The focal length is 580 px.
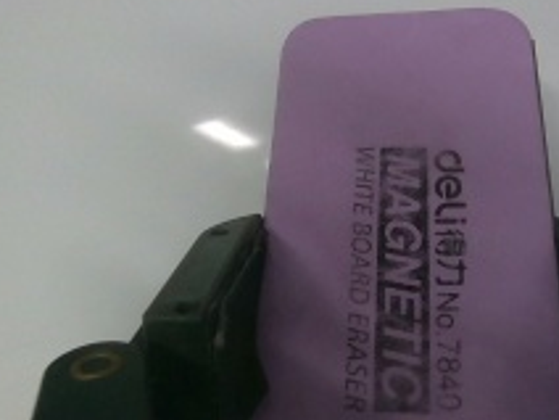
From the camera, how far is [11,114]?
0.538 feet

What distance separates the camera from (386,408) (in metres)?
0.077

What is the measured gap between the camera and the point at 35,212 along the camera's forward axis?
14.9 cm

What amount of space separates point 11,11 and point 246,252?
13.7 cm

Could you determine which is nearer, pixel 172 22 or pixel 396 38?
pixel 396 38

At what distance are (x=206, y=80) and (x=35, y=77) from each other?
4.9cm

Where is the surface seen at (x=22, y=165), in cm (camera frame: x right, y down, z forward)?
(-6.5, -1.1, 15.6)

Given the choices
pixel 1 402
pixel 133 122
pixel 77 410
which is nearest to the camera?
pixel 77 410

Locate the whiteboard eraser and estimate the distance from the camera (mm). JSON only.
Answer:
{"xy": [410, 313], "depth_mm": 81}

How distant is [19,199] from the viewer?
0.152 metres

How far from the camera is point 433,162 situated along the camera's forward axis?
89 mm

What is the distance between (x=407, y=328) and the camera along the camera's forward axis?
0.264ft

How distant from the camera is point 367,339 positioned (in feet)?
0.266

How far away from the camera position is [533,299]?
78 mm

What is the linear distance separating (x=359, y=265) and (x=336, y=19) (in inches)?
1.82

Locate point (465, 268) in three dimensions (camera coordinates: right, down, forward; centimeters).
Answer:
(2.8, 0.9, 8.2)

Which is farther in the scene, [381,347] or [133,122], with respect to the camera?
[133,122]

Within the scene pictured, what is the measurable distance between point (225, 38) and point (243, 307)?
10.2cm
